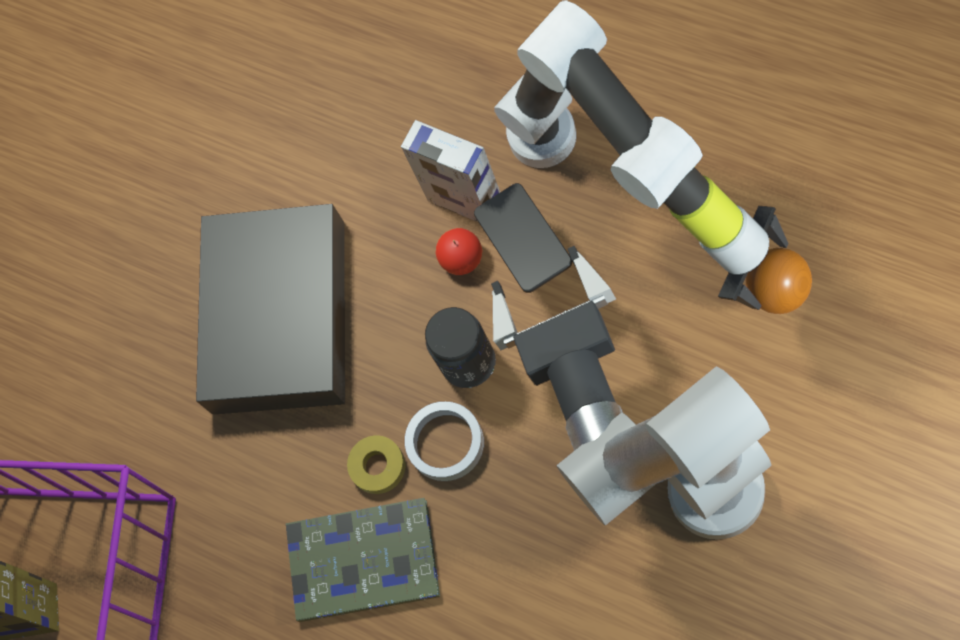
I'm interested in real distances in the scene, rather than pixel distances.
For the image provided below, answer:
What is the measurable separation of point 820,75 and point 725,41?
5.35 inches

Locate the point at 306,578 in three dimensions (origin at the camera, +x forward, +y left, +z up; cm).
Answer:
(199.8, 21.6, -32.2)

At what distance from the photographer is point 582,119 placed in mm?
2155

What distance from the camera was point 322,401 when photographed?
206.3 cm

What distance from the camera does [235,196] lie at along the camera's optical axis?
2.203 metres

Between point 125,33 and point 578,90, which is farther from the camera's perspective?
point 125,33

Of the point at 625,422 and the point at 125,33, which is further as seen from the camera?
the point at 125,33

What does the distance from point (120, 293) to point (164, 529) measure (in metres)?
0.341

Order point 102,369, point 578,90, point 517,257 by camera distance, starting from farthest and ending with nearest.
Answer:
point 102,369
point 517,257
point 578,90

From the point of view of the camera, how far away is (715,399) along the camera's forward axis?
64.91 inches

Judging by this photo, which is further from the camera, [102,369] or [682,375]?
[102,369]

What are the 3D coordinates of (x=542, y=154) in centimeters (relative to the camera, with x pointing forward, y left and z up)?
(211.0, -8.2, 21.8)

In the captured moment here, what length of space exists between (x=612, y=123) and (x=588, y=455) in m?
0.369

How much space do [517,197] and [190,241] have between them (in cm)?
47.7

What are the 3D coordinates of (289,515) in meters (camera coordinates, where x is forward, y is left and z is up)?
(2.044, 0.243, -0.249)

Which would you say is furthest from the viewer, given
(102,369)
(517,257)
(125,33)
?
(125,33)

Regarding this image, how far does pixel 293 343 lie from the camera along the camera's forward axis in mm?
2047

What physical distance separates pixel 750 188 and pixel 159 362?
2.669 ft

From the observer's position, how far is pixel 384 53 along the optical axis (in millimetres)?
2237

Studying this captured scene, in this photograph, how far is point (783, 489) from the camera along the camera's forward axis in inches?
76.86

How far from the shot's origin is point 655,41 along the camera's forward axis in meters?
2.175

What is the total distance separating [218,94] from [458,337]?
0.571m

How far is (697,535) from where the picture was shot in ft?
6.402
